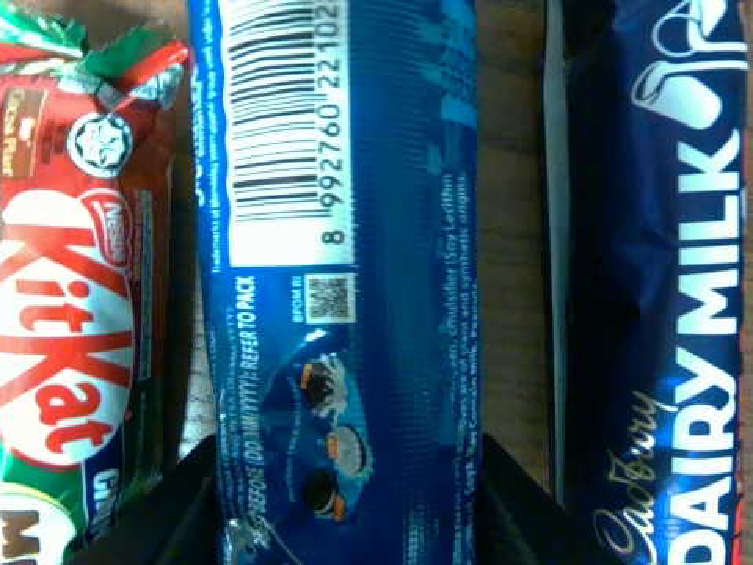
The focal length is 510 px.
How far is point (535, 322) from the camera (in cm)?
10.6
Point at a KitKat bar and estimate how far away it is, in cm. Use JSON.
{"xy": [76, 101], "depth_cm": 7.5}
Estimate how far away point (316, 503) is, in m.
0.06
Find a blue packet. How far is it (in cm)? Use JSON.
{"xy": [336, 115], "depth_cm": 5.9}
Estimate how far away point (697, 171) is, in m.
0.08
